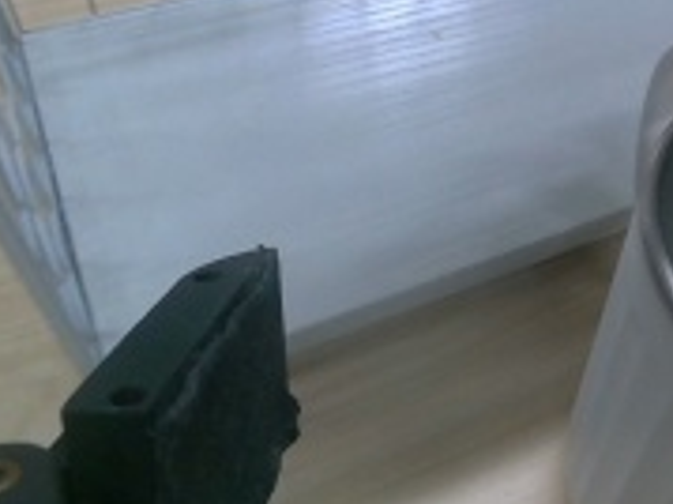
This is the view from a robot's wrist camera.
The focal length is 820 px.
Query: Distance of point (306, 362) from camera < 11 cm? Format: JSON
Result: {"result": false}
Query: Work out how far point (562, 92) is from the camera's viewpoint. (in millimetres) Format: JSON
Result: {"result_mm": 267}
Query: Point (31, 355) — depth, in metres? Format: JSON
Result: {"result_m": 0.233}
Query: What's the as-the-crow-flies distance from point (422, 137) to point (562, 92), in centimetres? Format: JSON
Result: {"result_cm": 5.3}
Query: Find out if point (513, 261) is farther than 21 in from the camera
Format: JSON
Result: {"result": false}
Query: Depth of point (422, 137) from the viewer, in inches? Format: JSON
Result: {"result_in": 10.1}
